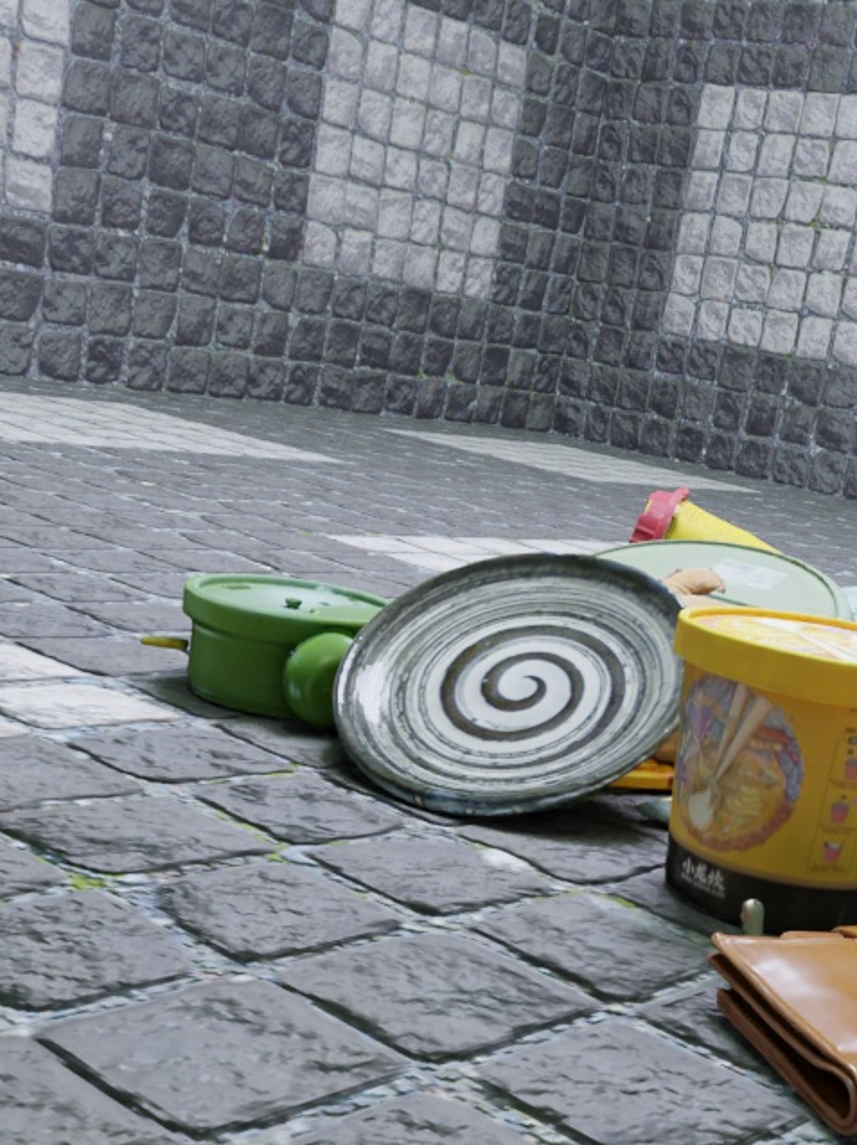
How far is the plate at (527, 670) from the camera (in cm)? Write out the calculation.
Opposite edges: (334, 687), (679, 687)
Physical span ≈ 16.5 cm
Span in the image = 679 - 334 = 345 px
Focal length ≈ 1650 px
Distance from the camera = focal length * physical span / span in the image = 1650 * 16.5 / 345 = 78.9 cm
